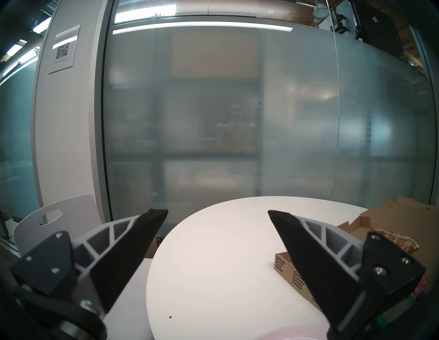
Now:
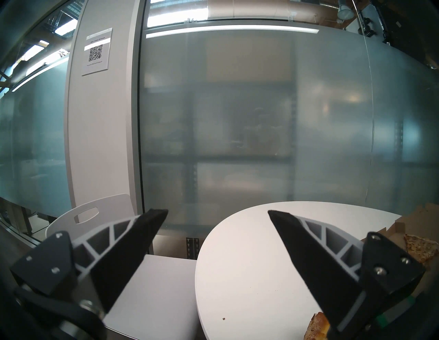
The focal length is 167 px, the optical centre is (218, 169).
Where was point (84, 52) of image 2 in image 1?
[52, 51]
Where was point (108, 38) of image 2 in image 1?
[75, 36]
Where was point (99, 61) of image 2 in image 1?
[65, 58]
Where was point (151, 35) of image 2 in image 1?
[118, 31]
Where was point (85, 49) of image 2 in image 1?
[53, 47]
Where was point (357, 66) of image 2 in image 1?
[325, 62]
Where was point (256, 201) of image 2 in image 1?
[226, 198]
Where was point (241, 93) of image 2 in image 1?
[208, 89]
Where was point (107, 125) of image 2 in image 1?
[71, 124]
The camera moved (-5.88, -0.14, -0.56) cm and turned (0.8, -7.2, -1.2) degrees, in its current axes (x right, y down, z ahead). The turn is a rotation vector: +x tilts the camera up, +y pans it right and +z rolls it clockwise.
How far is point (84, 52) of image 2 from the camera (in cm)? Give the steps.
Match in image 1: (52, 51)
Lens distortion: too large to triangulate
Depth by eye ~ 84.5 cm
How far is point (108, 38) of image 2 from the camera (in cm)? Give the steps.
Match in image 1: (75, 36)
Lens distortion: too large to triangulate
Depth by eye ~ 81.7 cm
